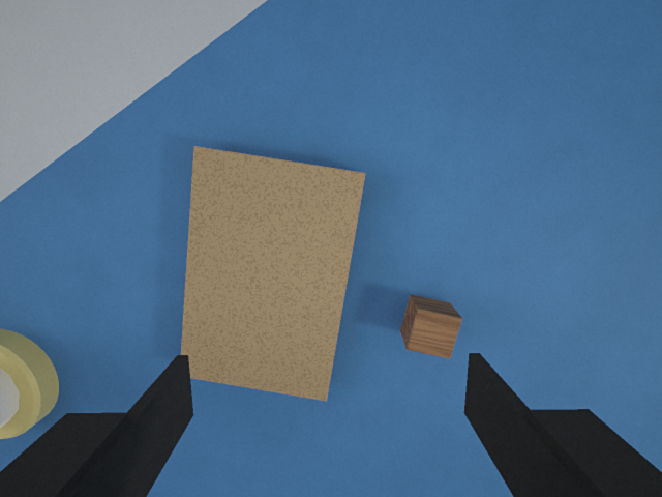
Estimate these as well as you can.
sensor-to-box seen at <267, 270> distance: 231 mm
camera-nearest of the spot at <85, 315> and the cube seen at <430, 326>: the cube seen at <430, 326>
more distant of the spot at <2, 372> / the spot at <521, 60>: the spot at <2, 372>
the spot at <472, 51> observed depth: 216 mm
depth reading for the spot at <240, 450>: 288 mm
